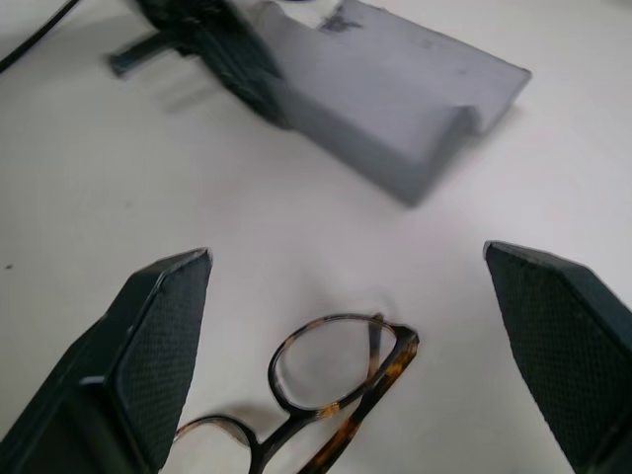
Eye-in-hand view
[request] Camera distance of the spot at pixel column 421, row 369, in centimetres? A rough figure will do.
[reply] 16 centimetres.
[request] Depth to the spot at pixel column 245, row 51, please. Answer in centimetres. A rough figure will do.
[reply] 21 centimetres.
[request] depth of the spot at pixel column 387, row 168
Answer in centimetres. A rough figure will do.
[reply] 22 centimetres.
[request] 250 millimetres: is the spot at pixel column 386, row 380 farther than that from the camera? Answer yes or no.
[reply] No.
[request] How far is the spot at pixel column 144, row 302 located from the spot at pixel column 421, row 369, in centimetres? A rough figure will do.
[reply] 13 centimetres.
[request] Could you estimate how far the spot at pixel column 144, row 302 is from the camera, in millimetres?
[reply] 67 millimetres.
